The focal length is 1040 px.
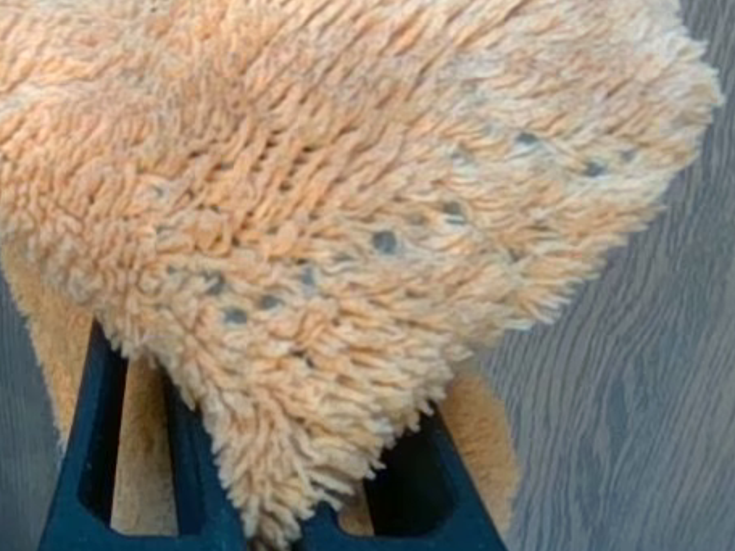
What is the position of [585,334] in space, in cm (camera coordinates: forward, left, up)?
(39.1, -7.4, -2.1)

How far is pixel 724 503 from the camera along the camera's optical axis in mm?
431

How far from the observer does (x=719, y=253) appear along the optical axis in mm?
376

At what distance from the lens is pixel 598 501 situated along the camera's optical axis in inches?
16.86

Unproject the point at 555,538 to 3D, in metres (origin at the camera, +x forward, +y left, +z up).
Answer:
(0.437, -0.071, -0.104)

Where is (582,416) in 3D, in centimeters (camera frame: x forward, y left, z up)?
(40.7, -7.6, -5.2)

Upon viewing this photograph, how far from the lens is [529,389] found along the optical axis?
0.401 m

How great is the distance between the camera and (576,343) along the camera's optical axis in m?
0.393

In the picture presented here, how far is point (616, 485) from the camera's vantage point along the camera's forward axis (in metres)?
0.425

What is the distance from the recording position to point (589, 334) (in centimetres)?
39.1

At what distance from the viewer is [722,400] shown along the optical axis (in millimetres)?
406

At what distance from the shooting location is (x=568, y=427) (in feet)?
1.344
